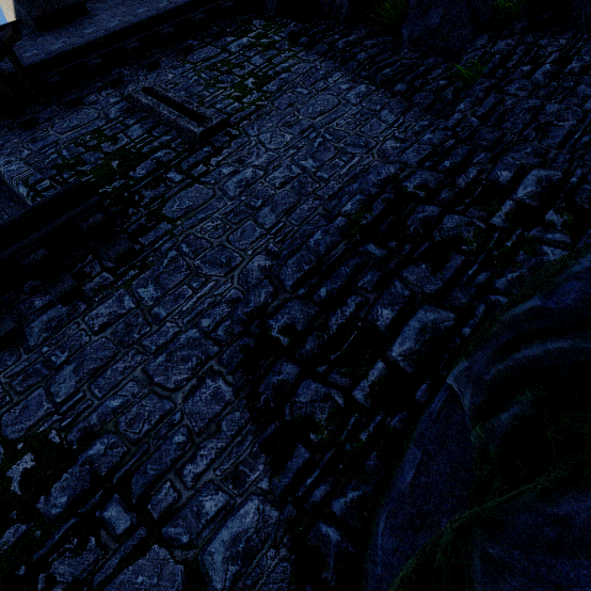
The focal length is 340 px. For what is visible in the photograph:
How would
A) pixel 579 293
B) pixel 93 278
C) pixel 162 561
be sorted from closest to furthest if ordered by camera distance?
pixel 579 293, pixel 162 561, pixel 93 278

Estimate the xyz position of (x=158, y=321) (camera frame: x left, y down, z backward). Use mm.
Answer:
(1782, 347, -4373)

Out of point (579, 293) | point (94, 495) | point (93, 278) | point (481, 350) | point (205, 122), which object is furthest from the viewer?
point (205, 122)

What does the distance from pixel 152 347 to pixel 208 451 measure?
1.48 m

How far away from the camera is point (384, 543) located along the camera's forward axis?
2616mm

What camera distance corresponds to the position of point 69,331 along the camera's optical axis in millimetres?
4300

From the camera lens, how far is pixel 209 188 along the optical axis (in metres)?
5.75

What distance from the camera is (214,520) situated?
126 inches

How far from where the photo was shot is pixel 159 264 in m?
4.89

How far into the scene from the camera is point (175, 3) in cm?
903

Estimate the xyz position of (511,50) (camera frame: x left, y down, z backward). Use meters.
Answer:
(-4.33, -4.91, -7.12)

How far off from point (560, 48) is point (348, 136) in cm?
461

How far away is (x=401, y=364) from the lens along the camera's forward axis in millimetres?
3583

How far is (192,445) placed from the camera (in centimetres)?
356

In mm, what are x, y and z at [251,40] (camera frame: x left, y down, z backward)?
(1124, -6383, -8727)

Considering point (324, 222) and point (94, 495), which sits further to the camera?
point (324, 222)

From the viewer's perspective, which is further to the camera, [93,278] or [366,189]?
[366,189]

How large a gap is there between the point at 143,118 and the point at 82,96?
1.77 m

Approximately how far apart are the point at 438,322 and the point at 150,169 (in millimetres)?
5350

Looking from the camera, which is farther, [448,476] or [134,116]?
[134,116]

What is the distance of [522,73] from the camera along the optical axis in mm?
6692

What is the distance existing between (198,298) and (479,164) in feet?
15.0

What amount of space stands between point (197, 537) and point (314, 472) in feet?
4.06
